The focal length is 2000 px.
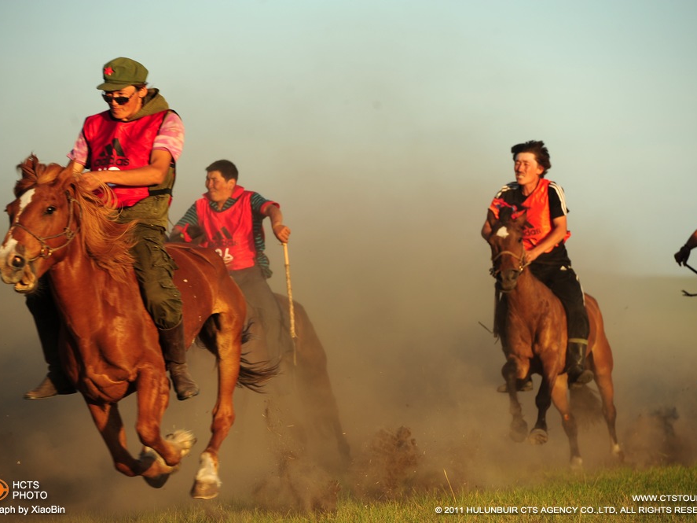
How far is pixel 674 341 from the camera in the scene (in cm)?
4692

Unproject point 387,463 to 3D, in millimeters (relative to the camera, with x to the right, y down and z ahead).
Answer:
(396, 2075, 20594)

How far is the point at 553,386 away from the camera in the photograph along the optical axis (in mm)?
23347

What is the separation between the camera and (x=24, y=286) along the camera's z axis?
42.3ft

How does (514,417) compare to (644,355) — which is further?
(644,355)

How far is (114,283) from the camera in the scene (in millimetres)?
14787

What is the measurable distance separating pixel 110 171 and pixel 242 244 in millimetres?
10915

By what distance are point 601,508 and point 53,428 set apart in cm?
1043

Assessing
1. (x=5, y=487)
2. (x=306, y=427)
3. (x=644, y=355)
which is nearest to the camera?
(x=5, y=487)

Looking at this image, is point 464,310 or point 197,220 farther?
point 464,310

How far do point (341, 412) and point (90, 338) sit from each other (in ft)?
46.5

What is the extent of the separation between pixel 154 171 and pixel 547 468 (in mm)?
9571

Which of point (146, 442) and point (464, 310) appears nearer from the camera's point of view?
point (146, 442)

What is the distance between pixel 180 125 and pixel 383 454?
19.7 ft

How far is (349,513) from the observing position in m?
17.3

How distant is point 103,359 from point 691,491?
6363mm

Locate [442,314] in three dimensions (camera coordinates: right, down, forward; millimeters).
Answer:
(2039, 1138, 43347)

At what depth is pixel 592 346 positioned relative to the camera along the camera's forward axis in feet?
84.4

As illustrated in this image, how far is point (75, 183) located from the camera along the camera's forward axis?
556 inches

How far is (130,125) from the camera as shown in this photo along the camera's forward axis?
1579cm

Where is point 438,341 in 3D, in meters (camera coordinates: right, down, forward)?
(1.69, 1.50, 37.60)

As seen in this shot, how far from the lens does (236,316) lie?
17.9 meters

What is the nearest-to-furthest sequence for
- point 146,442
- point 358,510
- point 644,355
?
1. point 146,442
2. point 358,510
3. point 644,355
